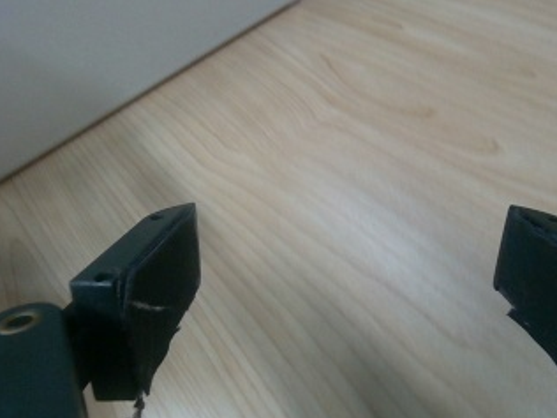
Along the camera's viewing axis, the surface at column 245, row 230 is 7.8 in out.
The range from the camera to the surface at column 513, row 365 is 5.3 in.
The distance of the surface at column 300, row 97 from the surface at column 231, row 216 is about 3.8 in.
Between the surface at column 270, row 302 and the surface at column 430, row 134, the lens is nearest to the surface at column 270, row 302.
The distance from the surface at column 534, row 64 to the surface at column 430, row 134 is 3.4 in.
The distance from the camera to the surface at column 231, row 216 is 8.1 in.
